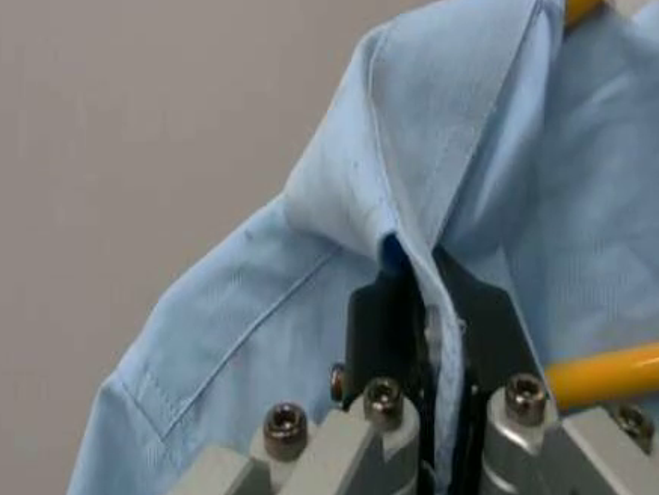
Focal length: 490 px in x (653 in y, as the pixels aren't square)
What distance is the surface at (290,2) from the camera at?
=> The camera is 642mm from the surface at (290,2).
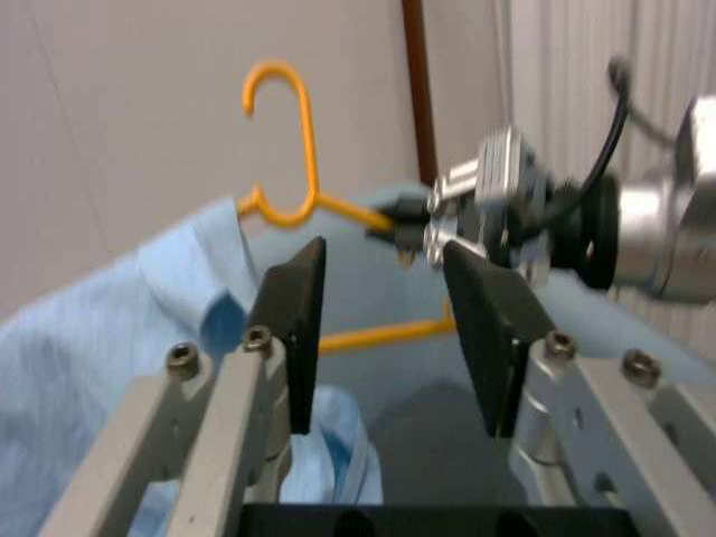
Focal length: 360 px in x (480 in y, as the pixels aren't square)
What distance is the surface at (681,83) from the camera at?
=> The camera is 821mm from the surface at (681,83).
